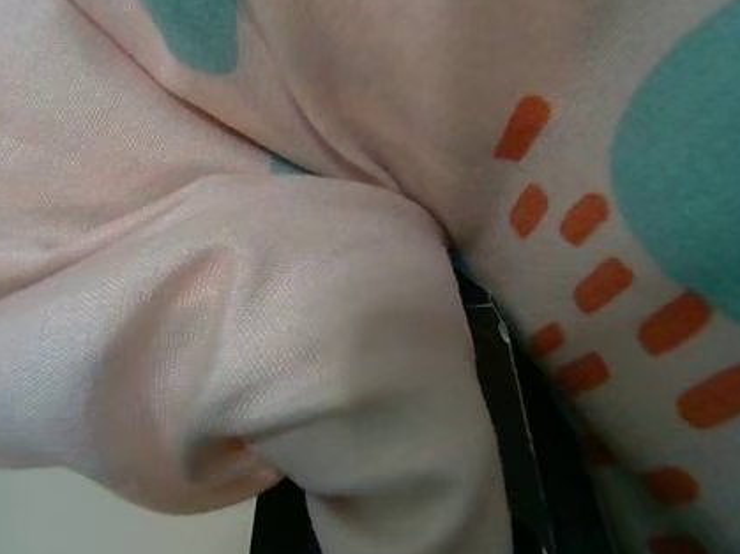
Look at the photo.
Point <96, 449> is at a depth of 6.3cm.
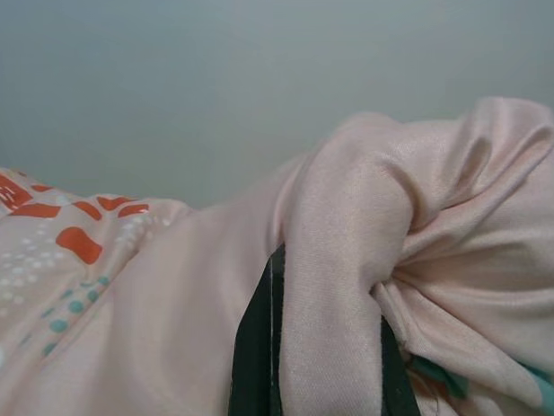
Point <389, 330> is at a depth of 7.5cm.
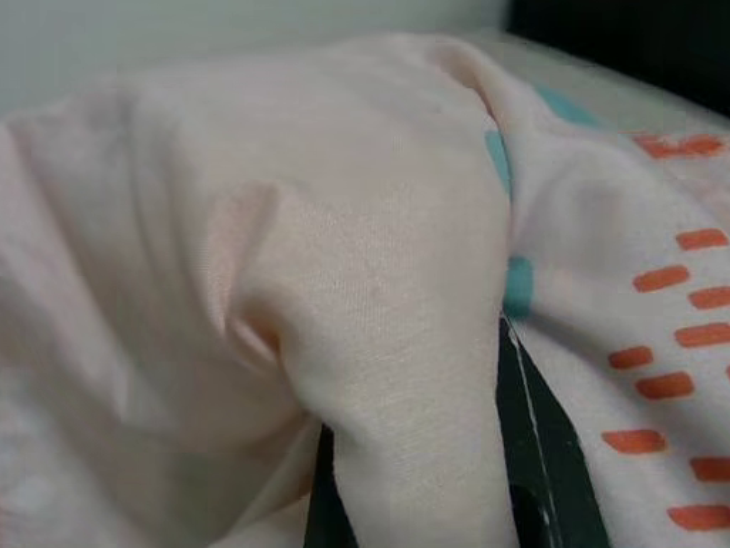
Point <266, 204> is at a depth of 8.0cm.
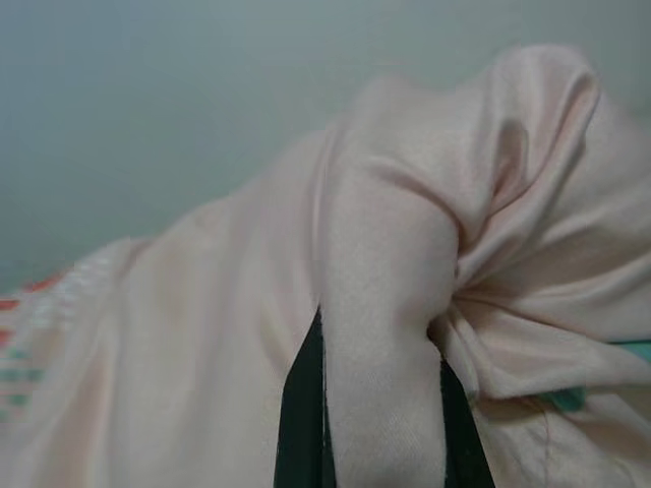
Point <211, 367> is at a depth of 12.2cm.
